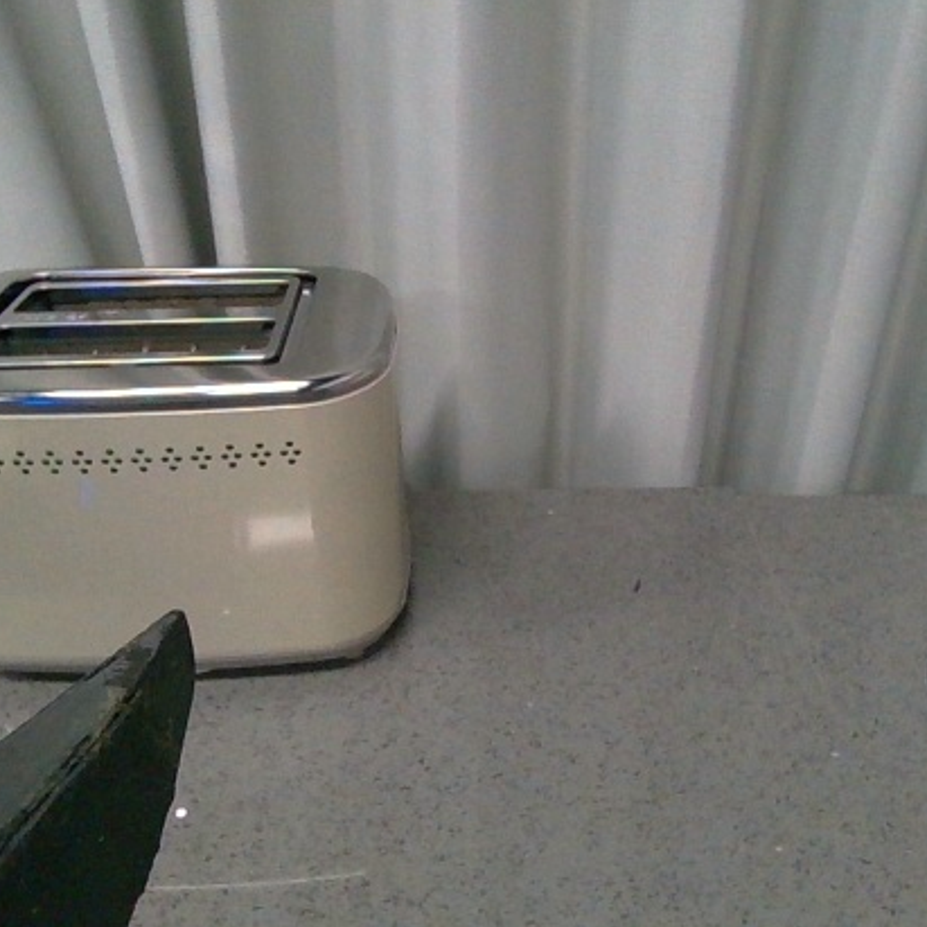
Fingertips to the toaster at pixel (116, 447): how far?
=> Roughly 0.343 m.
